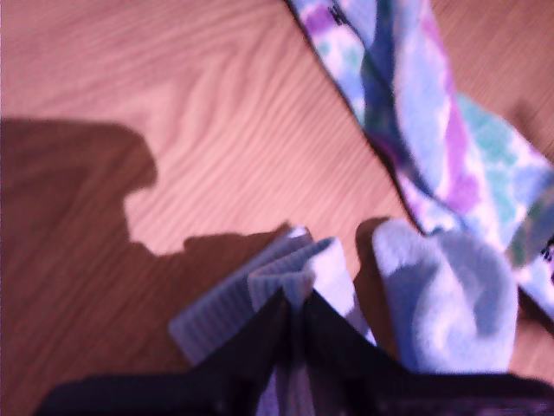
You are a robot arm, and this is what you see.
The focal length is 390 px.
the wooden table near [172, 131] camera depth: 18 cm
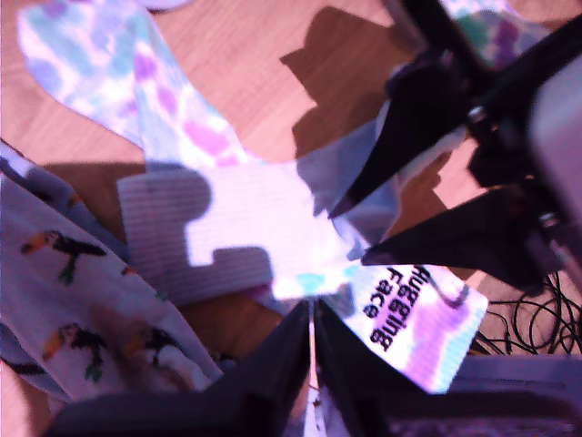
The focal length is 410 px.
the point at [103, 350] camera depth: 17 cm
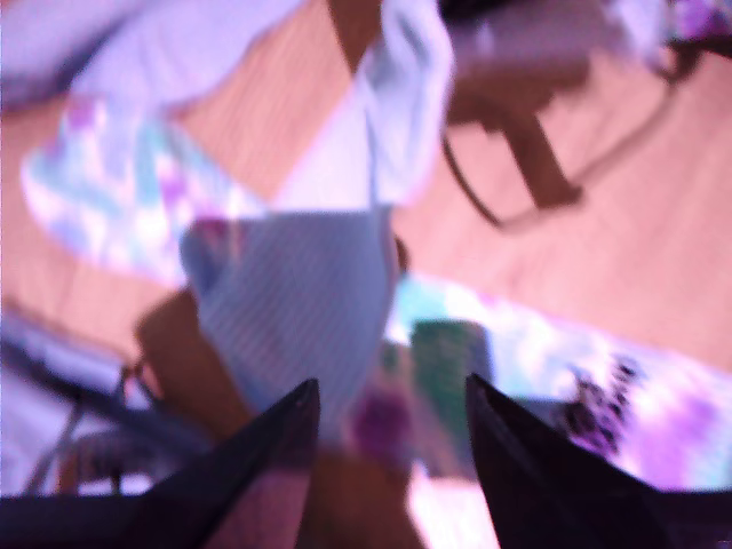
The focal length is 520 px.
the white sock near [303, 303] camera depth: 20 cm
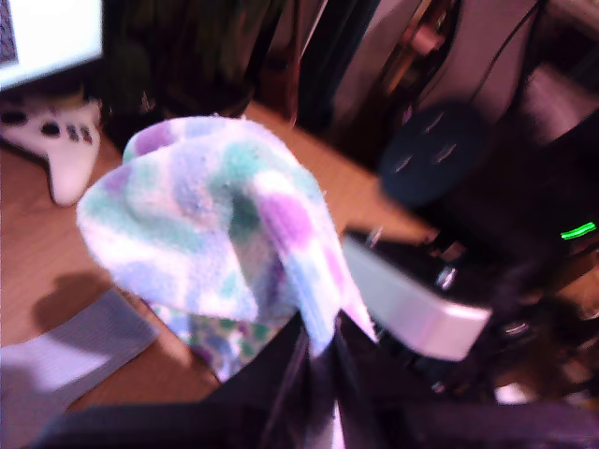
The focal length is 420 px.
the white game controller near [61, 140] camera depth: 48 cm
